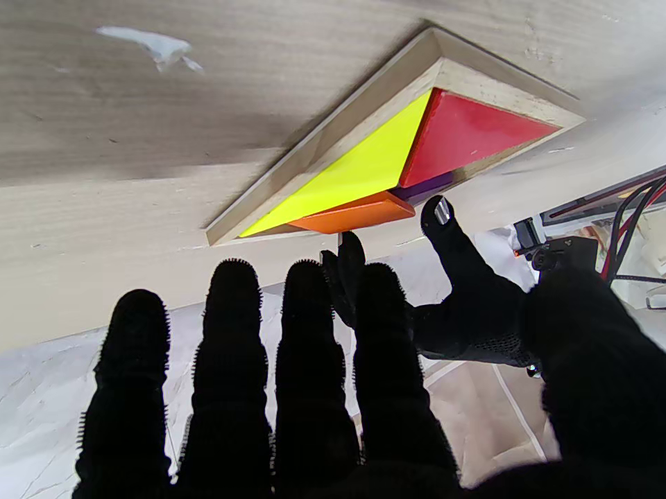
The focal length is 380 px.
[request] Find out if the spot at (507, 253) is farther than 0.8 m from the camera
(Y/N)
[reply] Y
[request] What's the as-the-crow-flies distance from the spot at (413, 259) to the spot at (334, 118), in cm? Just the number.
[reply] 82
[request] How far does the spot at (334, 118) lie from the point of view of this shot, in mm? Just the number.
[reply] 140
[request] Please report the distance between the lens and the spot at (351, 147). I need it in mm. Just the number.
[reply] 150
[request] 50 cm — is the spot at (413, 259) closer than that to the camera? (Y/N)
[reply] N
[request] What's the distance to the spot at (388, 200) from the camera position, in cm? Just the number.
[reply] 25
